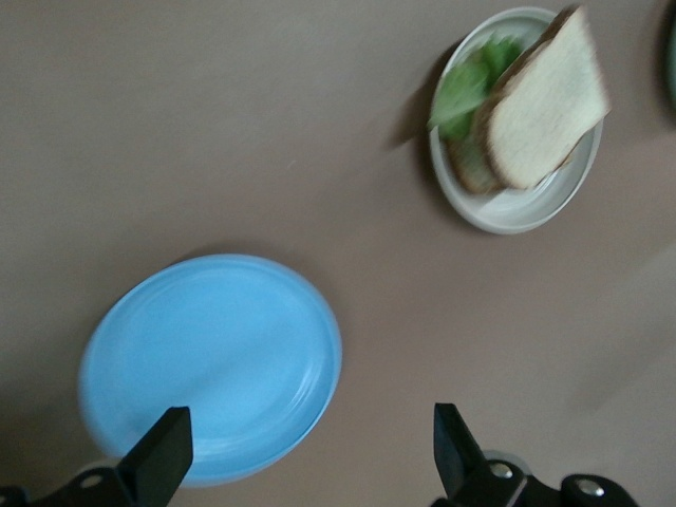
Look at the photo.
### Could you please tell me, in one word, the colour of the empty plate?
Blue

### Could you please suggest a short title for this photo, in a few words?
Robot gripper above a sandwich and plates

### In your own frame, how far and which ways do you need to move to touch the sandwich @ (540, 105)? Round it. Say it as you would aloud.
eighteen centimetres right; seventeen centimetres up; nineteen centimetres forward

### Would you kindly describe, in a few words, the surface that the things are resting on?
A plain, smooth, brownish-grey surface

